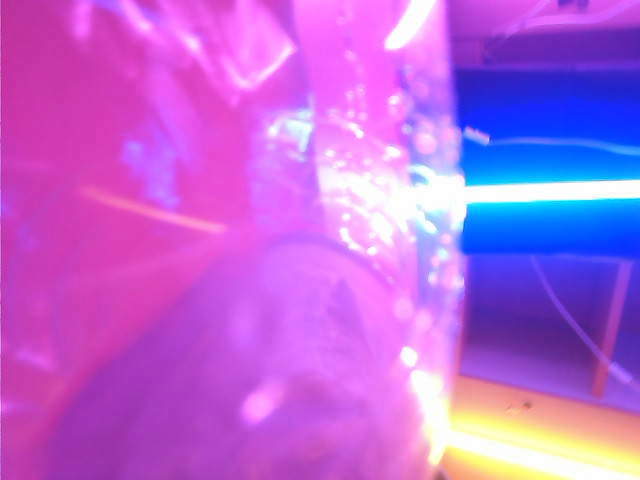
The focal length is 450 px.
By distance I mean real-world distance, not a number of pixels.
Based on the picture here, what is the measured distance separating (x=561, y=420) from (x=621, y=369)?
23.5 cm

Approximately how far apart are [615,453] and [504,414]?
27.5cm

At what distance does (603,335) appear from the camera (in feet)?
3.986

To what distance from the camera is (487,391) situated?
1.372 meters

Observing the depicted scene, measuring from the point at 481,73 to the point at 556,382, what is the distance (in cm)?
93.4

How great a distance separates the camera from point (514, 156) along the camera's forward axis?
3.149 ft

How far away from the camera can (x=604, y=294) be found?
1.196 meters

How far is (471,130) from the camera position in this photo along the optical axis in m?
0.980

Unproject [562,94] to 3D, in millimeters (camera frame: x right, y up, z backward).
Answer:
(467, 285, -903)

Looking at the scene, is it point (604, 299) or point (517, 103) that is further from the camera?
point (604, 299)

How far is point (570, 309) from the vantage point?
1402 millimetres

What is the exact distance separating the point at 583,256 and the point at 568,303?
45.9 cm

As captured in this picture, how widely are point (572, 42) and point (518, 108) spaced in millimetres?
220

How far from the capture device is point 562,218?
0.976 metres

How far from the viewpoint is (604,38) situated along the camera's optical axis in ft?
3.172

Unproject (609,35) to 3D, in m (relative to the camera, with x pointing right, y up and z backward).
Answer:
(0.600, 0.430, -0.961)

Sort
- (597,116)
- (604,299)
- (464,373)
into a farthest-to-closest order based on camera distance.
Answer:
(464,373) → (604,299) → (597,116)

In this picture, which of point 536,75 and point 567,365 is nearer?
point 536,75

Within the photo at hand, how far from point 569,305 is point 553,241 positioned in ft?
1.645

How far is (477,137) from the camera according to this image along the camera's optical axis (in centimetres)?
97.9

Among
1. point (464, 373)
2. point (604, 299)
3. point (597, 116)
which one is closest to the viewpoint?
point (597, 116)

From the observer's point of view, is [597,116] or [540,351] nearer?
[597,116]

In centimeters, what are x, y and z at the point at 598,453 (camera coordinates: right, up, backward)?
(69.4, -54.7, -115.8)
